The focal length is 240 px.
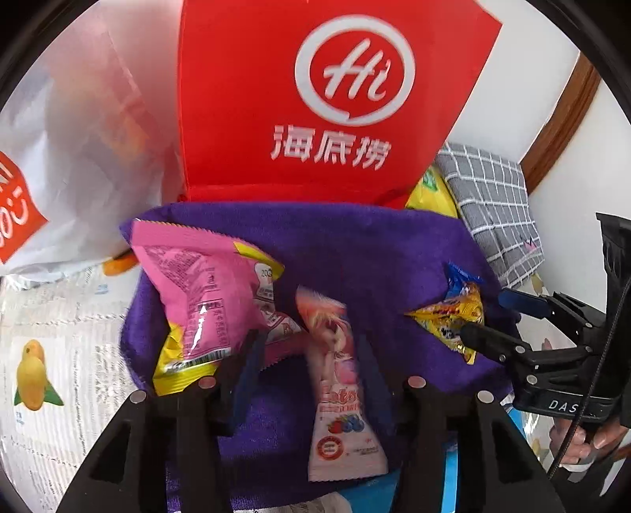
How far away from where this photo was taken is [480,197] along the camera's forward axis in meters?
0.28

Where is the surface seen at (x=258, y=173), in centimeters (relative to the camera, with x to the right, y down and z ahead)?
(-4.0, -7.8, 17.3)

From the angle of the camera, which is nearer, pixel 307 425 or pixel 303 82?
pixel 303 82

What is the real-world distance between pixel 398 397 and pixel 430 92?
201 millimetres

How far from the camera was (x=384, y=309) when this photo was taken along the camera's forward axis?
20.0 cm

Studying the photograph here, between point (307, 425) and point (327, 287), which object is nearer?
point (307, 425)

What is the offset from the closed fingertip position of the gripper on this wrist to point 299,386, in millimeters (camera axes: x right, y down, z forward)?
(-7, 40, 20)

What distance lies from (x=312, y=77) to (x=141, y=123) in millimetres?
129

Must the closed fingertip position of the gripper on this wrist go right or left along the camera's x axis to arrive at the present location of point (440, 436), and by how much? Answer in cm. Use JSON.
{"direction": "right", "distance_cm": 3.7}

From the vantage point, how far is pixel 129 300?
15.0 centimetres

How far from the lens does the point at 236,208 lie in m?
0.18

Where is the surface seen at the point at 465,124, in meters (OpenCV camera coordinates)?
(0.252, -0.245, 0.279)

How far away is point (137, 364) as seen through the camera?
0.10 m

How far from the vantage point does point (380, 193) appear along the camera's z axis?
0.22m

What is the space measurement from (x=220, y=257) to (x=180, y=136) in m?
0.09

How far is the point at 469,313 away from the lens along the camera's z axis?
0.508 ft

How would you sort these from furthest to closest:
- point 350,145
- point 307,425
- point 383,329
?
point 383,329, point 350,145, point 307,425

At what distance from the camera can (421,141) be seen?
0.17 meters

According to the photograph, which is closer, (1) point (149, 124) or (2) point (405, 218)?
(1) point (149, 124)

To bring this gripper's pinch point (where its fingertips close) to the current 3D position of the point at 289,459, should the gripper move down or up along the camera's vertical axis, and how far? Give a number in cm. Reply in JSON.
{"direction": "down", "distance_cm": 8.0}

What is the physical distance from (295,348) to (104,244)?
17.1 cm

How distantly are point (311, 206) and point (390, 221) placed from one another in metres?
0.09

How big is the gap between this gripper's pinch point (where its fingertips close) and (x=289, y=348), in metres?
0.03

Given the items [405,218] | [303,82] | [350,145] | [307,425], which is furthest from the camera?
[405,218]

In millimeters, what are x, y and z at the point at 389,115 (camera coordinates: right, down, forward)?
(58, -118, 145)

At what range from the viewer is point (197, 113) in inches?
4.57

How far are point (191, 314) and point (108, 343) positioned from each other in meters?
0.10
